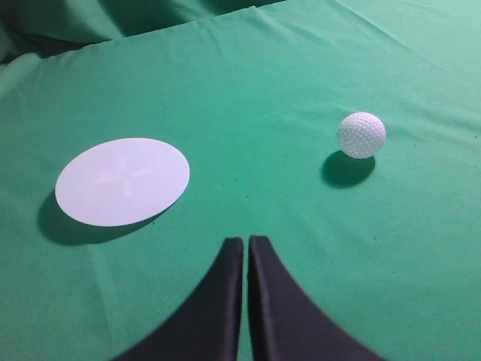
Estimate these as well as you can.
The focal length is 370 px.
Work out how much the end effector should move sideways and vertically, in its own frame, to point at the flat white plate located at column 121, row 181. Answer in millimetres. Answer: left by 115, then down by 63
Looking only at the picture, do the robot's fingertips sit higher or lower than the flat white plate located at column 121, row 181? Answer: lower
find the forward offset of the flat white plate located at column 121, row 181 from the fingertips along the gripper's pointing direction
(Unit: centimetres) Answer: 21.7
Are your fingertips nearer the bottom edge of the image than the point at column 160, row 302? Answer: no
